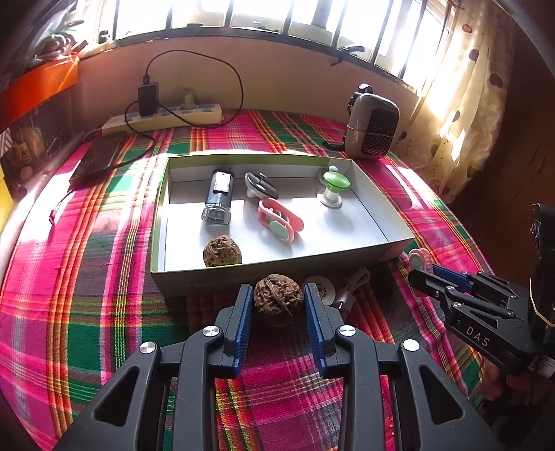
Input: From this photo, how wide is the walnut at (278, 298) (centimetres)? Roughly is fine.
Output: 3 centimeters.
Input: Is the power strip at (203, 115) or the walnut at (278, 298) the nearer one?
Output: The walnut.
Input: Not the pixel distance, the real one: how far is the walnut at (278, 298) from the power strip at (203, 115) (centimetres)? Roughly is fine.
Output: 38 centimeters.
